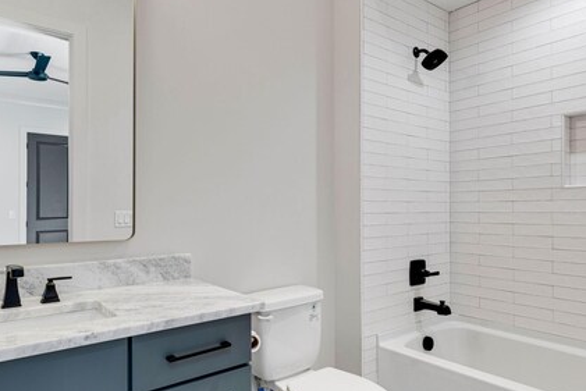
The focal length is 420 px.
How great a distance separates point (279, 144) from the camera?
207cm

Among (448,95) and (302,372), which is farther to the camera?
(448,95)

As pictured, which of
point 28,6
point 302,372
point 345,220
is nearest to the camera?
point 28,6

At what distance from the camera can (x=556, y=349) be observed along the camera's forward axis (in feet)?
7.05

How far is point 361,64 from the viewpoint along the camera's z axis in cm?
223

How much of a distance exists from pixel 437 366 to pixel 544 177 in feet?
3.84

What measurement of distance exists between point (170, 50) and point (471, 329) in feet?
7.28

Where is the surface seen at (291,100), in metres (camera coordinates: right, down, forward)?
(-0.01, -0.47, 2.14)

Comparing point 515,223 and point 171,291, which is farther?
point 515,223

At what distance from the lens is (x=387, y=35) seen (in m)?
2.37

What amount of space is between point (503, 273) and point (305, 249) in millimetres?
1198

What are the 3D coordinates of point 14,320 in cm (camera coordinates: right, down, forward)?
(-79, 35, 115)

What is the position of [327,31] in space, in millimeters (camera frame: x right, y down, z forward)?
(185, -887, 2340)

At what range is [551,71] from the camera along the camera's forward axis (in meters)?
2.30

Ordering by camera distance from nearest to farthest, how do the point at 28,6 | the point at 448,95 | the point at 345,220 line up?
the point at 28,6
the point at 345,220
the point at 448,95

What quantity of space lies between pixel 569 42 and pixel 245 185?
1.82m

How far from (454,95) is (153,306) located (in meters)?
2.29

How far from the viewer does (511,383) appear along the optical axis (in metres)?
1.75

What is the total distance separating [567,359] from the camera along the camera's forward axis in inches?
83.0

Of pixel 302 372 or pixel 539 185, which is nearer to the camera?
pixel 302 372

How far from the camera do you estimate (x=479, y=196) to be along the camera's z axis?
258 cm

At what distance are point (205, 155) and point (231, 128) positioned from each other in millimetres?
185

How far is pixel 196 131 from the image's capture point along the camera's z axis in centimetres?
178
